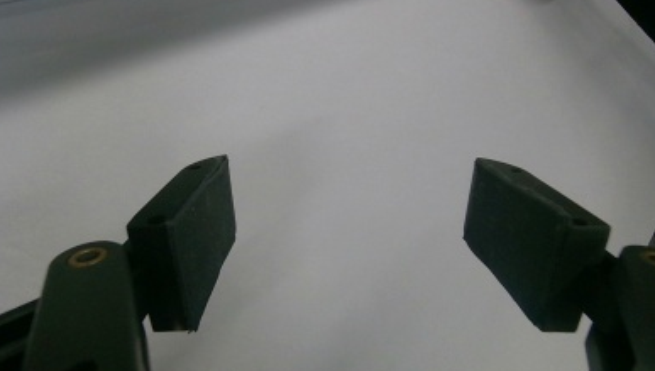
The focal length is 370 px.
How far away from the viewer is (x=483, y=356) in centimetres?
18.3

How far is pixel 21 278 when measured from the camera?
4.86 inches

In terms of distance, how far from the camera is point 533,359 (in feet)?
0.640

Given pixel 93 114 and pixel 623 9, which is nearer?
pixel 93 114

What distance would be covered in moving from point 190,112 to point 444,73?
0.173 meters

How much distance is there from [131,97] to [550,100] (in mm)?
303

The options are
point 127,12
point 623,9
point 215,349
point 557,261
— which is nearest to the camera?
point 557,261

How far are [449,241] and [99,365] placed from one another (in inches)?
7.22

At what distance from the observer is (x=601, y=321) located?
69 mm

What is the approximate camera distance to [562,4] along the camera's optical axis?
14.58 inches

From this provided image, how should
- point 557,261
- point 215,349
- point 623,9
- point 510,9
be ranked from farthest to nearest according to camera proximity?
point 623,9, point 510,9, point 215,349, point 557,261

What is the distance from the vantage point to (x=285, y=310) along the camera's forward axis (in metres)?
0.154

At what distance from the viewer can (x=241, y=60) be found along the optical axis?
193 mm

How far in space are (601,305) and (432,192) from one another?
0.142 metres

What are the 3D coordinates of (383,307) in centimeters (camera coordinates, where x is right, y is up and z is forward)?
(2.6, -5.8, 17.2)

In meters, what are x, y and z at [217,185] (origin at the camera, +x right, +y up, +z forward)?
(-0.029, 0.000, 0.096)

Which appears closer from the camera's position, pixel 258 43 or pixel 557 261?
pixel 557 261

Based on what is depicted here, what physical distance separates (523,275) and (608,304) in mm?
19

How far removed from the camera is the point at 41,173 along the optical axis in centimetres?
13.8

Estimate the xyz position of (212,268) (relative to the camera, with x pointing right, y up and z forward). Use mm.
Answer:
(-29, -21, 91)

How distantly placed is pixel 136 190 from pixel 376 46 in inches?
6.64

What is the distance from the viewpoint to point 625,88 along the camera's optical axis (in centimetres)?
35.8

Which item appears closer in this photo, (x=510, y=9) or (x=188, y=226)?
(x=188, y=226)
